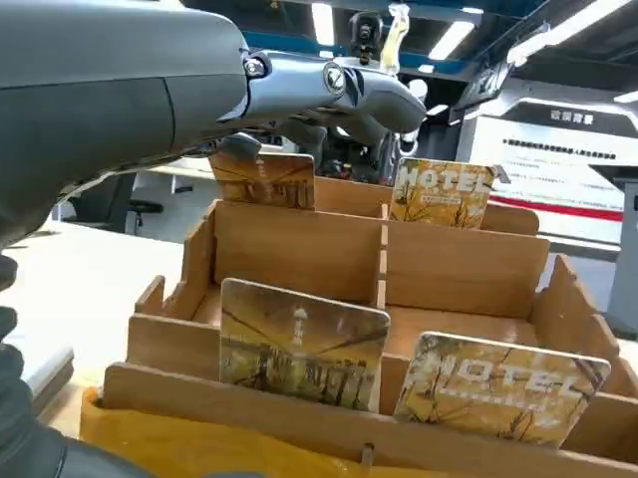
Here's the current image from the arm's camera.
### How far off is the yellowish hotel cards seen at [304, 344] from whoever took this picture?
13.4 cm

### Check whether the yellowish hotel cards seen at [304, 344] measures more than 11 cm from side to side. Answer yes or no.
no

